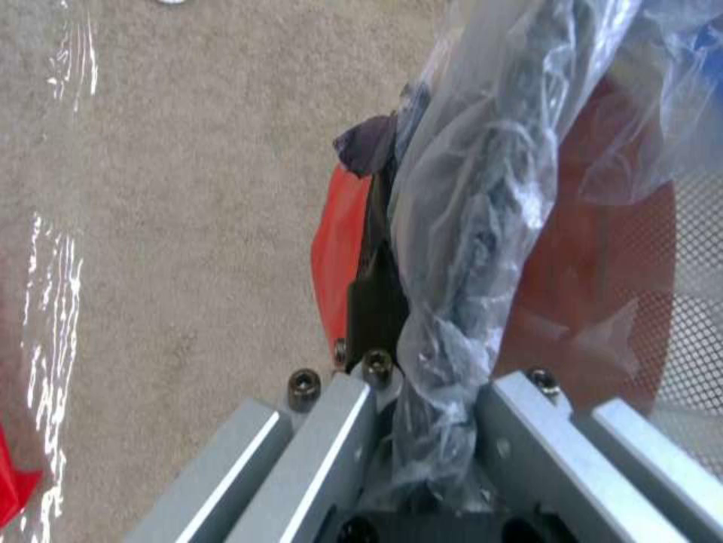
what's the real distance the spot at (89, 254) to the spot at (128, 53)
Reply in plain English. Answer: That's roughly 0.167 m.
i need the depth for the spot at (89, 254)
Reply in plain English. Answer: Close to 0.349 m.
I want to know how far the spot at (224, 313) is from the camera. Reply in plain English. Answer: Estimated at 0.388 m.
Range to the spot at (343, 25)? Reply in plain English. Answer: Estimated at 0.501 m.
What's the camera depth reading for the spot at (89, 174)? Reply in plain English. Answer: The spot at (89, 174) sits about 0.359 m away.
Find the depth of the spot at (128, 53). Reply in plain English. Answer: Around 0.389 m.
